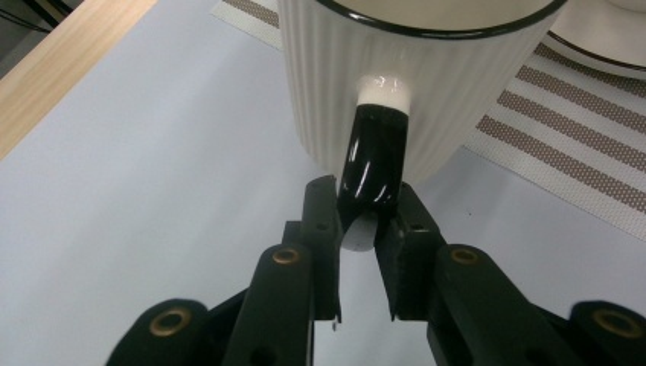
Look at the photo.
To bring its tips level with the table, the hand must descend 82 mm.
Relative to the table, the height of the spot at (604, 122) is 0 mm.
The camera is 192 mm above the table.
